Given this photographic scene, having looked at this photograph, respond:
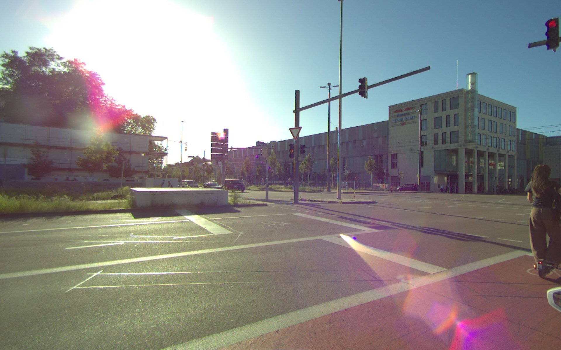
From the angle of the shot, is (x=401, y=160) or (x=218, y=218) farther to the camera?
(x=401, y=160)

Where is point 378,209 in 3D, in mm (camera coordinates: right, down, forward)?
(4409, 1420, 13221)

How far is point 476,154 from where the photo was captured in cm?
7057

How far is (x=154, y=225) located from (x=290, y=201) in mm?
8765

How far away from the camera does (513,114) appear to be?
7409 centimetres

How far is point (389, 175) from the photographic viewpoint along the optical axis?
73483 millimetres

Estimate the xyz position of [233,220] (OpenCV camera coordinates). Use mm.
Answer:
(-1533, 1302, 9063)

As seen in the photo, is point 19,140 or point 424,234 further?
point 19,140

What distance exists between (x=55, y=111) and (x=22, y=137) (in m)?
9.82

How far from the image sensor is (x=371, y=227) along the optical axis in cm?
848

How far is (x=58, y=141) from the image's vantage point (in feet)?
131

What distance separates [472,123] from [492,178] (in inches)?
703

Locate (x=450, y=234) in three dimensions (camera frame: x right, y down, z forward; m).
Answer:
(4.39, 1.46, 7.53)

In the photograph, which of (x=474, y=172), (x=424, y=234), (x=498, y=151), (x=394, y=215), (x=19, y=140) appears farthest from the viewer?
(x=498, y=151)

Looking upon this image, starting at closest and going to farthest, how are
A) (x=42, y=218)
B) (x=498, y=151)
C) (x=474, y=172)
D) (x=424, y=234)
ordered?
(x=424, y=234) → (x=42, y=218) → (x=474, y=172) → (x=498, y=151)

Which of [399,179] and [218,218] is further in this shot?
[399,179]

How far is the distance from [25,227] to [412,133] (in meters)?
72.6

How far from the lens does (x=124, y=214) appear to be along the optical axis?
32.4ft

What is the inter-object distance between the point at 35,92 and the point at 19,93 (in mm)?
4540

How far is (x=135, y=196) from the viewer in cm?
1160

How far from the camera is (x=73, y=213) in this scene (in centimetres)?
979

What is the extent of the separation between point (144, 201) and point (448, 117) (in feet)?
218

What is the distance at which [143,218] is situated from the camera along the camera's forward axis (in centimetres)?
920
